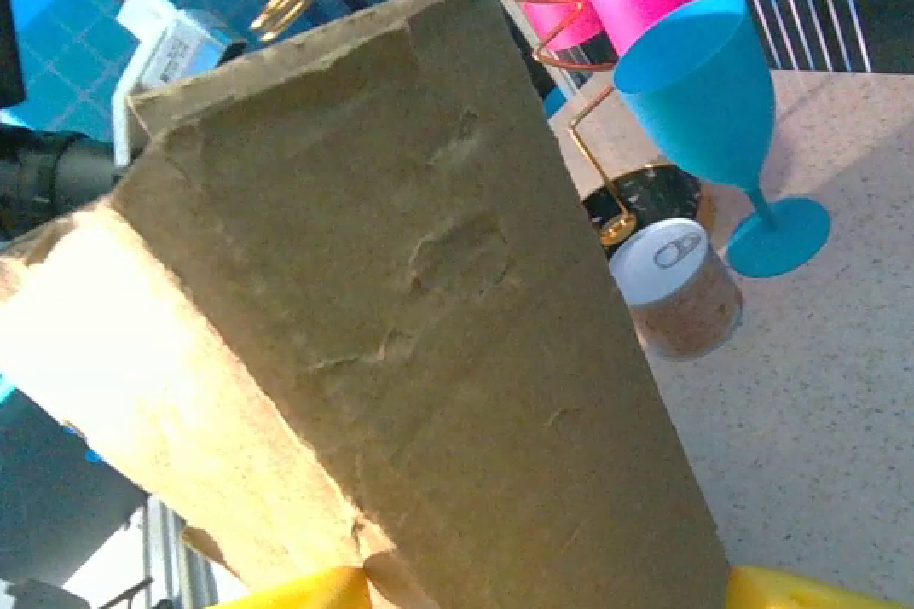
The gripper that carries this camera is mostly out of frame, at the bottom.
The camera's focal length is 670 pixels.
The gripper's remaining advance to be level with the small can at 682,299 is 32.4 centimeters.
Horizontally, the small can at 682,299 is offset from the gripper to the right.
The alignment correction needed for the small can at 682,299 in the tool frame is 8.9 centimeters to the right and 8.3 centimeters down.
